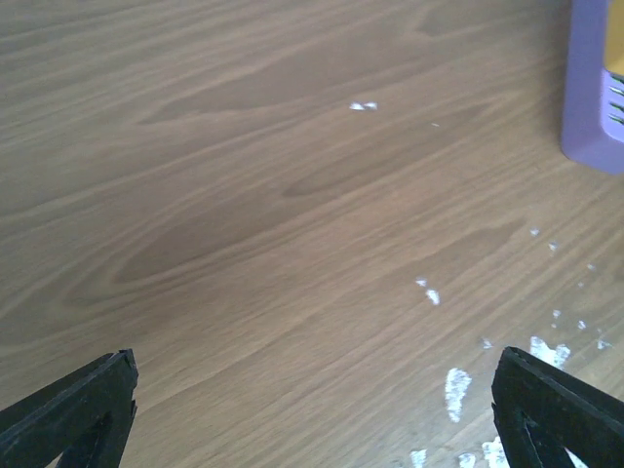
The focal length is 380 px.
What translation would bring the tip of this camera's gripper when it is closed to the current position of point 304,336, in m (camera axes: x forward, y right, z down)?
(0.103, -0.004, 0.017)

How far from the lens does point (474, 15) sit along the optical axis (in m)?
0.28

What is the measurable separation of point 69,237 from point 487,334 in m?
0.23

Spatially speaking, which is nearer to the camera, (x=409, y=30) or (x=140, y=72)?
(x=140, y=72)

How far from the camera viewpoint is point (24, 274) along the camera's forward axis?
0.18 meters

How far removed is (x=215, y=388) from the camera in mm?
185

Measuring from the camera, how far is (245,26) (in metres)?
0.24

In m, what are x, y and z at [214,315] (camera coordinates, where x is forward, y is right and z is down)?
(0.193, -0.048, 0.039)

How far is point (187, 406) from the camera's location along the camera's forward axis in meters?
0.18

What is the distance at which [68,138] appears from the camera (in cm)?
20.1

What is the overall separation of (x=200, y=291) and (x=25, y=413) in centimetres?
13.0

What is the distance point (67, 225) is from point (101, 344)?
0.06 metres

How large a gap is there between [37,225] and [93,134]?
2.19 inches

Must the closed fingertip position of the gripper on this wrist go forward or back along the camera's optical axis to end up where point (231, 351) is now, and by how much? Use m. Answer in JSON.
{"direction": "forward", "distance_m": 0.095}

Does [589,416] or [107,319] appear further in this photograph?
[107,319]

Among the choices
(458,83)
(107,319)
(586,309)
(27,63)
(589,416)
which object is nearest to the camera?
(589,416)

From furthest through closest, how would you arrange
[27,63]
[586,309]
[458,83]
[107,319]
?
[458,83] → [586,309] → [27,63] → [107,319]

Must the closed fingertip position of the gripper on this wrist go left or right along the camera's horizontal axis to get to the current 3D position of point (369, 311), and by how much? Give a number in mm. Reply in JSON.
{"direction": "right", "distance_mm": 31}

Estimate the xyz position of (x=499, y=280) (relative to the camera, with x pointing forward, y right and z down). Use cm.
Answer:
(22.8, 11.3, 2.5)

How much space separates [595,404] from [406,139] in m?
0.20

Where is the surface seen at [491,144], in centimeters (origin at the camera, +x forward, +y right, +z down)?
(25.2, 12.0, -6.2)

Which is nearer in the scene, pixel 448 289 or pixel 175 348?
pixel 175 348

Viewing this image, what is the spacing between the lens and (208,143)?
21.5 cm

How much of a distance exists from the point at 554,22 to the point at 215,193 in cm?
29.0

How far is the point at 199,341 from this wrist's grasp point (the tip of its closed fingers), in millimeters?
110

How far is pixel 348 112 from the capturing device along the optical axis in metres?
0.24

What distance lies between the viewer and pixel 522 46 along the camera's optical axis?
0.28 metres
